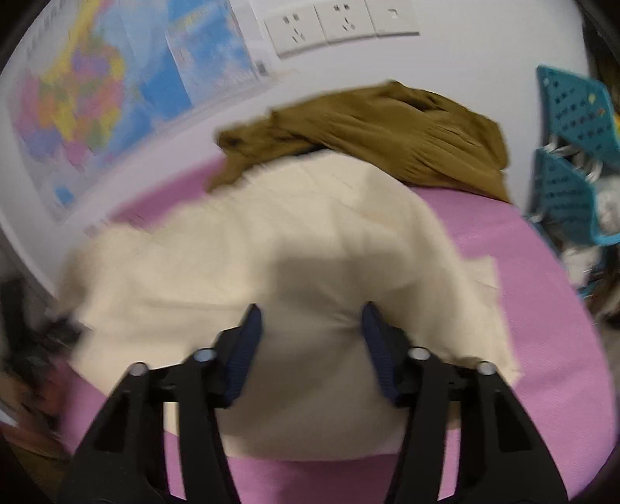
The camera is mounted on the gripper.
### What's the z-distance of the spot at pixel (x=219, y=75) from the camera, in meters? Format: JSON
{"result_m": 0.314}

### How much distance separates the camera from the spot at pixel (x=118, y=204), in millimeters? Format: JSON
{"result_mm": 474}

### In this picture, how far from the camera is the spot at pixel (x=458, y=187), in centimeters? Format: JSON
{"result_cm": 20.9}

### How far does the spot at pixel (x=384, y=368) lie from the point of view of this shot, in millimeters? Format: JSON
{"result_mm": 73}

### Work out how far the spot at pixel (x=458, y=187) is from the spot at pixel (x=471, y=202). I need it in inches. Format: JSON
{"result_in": 0.8}

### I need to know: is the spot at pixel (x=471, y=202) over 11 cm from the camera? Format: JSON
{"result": true}

